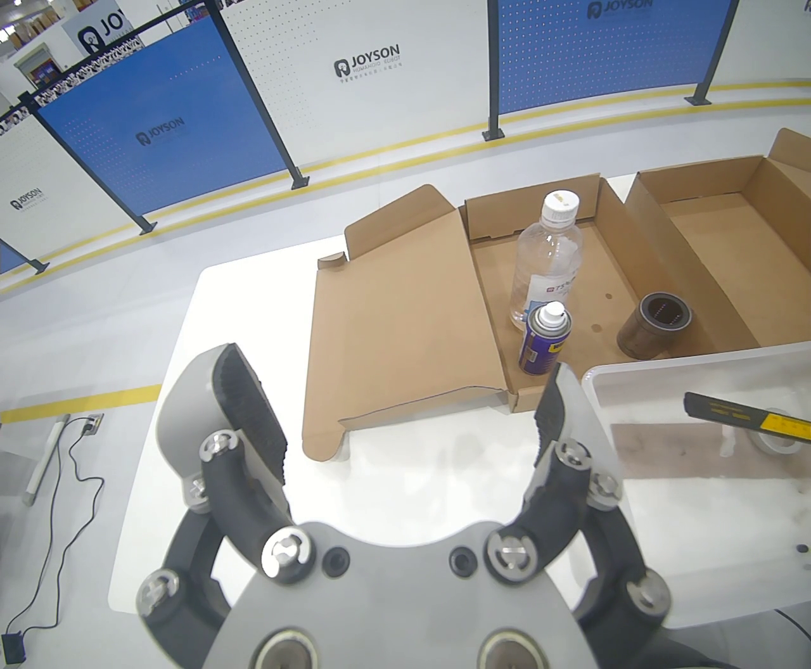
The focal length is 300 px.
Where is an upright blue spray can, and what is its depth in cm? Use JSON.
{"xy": [544, 339], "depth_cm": 31.0}
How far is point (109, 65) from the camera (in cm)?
160.0
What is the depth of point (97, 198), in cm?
236.6
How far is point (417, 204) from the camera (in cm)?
47.1
